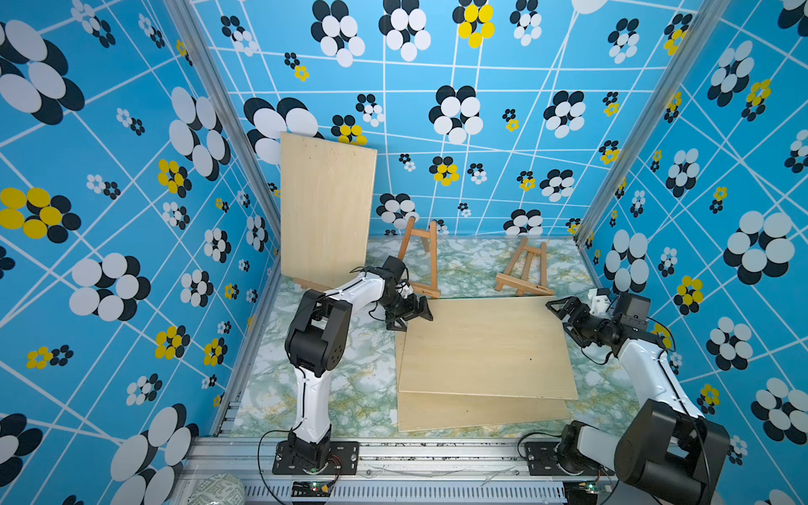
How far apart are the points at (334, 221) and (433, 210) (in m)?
0.413
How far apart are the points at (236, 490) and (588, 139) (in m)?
1.326
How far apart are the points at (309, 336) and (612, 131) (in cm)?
102.0
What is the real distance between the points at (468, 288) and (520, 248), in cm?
26.9
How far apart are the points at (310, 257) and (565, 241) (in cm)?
95.7
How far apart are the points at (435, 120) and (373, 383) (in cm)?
78.6
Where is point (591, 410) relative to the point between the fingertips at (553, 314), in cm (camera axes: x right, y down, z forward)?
9.1, 25.2, -2.7
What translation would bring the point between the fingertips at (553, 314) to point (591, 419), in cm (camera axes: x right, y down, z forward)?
8.2, 26.9, -4.3
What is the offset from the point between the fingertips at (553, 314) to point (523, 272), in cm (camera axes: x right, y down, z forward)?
1.3, -10.9, 26.7
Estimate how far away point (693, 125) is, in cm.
76.8
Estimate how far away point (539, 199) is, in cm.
113.5
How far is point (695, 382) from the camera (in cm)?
76.9
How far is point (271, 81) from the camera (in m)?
0.834
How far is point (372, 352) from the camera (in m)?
0.934
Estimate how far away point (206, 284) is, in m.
0.821
